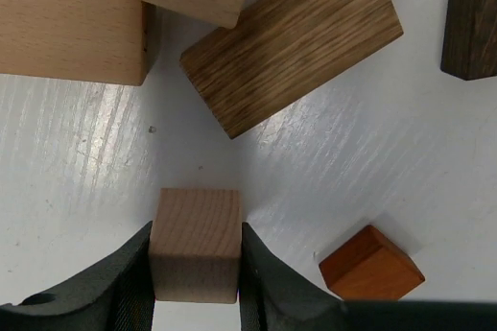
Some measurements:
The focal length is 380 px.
If tape were laid horizontally from the left edge of the picture, which would it reach using less tape, the dark brown cube @ (484, 17) or the brown oblong block @ (196, 237)? Return JSON.
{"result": "the brown oblong block"}
Does moving the brown oblong block @ (196, 237) a short way to the right in the image take it farther from the dark brown cube @ (484, 17)? Return JSON.
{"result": "no"}
Reading the photo row by row from the top, which of the brown oblong block @ (196, 237) or the dark brown cube @ (484, 17) would you reach first? Return JSON.
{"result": "the dark brown cube"}
